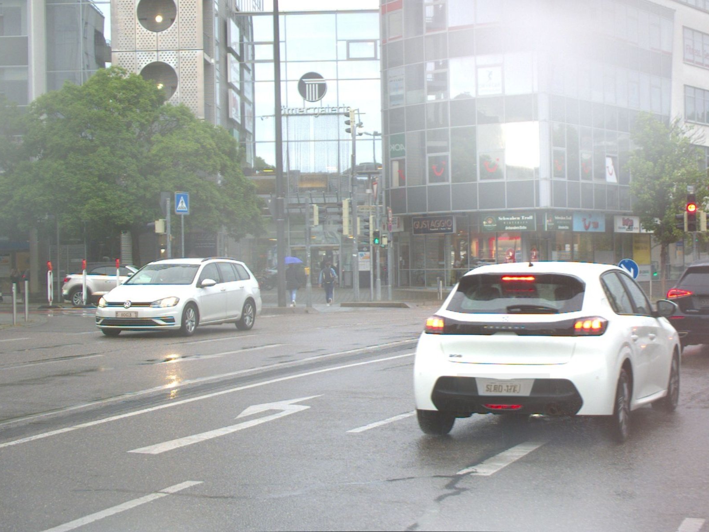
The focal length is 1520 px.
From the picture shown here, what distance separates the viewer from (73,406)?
15.2 meters

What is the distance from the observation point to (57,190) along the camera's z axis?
66772 millimetres

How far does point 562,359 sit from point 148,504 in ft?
12.1

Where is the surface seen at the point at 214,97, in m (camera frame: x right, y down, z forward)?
(-7.04, -8.41, 76.54)

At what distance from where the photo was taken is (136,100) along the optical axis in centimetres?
6988

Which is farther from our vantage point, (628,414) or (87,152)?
(87,152)

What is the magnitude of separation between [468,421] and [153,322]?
55.0 feet

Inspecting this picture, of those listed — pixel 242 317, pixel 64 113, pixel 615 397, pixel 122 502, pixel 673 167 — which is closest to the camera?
pixel 122 502

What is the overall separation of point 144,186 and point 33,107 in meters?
9.69

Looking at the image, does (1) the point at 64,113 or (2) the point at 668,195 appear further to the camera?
(2) the point at 668,195

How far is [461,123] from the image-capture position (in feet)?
255

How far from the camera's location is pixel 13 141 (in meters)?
70.5

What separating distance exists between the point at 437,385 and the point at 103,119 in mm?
58441

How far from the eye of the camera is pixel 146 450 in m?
11.7

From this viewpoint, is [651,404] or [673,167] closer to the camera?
[651,404]

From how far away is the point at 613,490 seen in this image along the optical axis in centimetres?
964

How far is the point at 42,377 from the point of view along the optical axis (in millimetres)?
18665

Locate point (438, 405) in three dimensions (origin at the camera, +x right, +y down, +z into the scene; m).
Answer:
(0.63, 1.05, 11.45)

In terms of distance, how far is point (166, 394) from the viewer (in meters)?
16.5

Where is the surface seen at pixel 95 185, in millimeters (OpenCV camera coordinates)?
(-11399, -3504, 67078)

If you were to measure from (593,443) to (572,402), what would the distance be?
1.69ft

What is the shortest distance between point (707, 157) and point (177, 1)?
2881 centimetres

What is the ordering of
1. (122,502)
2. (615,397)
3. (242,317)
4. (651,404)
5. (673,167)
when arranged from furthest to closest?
(673,167) > (242,317) > (651,404) > (615,397) > (122,502)
